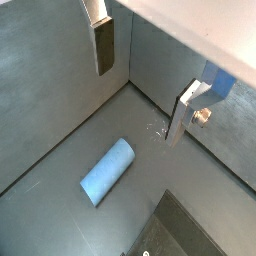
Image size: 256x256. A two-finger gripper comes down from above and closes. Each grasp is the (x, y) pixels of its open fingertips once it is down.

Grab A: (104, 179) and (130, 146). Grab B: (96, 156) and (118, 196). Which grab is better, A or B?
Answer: B

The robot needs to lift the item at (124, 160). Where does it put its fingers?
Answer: [[98, 158], [120, 187]]

